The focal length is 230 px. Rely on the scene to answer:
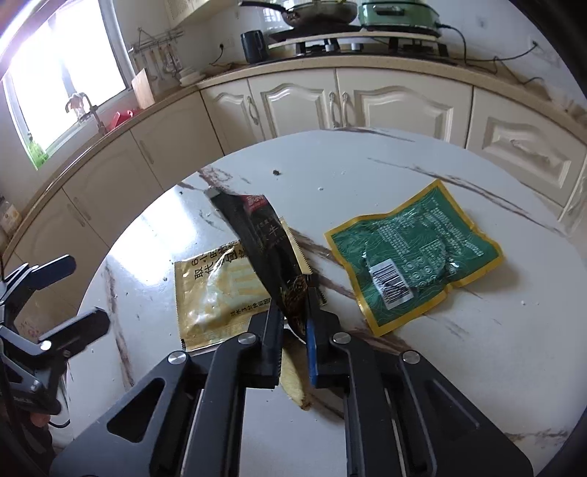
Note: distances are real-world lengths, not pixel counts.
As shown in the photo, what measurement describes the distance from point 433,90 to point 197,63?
5.507 feet

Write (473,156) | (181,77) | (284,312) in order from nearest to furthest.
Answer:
(284,312)
(473,156)
(181,77)

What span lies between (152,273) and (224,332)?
4.24 inches

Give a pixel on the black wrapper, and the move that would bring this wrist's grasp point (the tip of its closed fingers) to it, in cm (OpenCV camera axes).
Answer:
[267, 250], offset (-1.0, -3.1, -3.5)

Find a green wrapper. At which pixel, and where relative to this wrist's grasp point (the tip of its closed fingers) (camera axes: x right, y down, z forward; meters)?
(414, 252), offset (0.080, -0.026, 0.003)

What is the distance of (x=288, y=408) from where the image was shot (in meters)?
0.096

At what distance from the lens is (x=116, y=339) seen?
141 millimetres

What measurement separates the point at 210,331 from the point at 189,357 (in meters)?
0.069

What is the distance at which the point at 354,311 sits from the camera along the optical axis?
12.7cm

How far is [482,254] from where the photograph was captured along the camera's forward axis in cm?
11.2

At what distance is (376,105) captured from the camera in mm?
545

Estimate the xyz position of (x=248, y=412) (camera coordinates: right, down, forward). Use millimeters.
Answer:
(-23, 98, 97)

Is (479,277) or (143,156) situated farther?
(143,156)

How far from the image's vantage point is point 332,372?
0.213 feet

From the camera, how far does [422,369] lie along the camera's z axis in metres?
0.057

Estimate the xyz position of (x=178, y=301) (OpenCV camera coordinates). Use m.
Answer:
(-0.083, 0.048, 0.149)

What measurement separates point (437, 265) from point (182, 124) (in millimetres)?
1235

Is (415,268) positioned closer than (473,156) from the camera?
Yes

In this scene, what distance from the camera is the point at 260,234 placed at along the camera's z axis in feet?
0.304

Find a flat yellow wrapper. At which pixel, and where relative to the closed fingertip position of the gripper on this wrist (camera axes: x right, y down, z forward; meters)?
(217, 293), offset (-0.049, 0.001, 0.011)
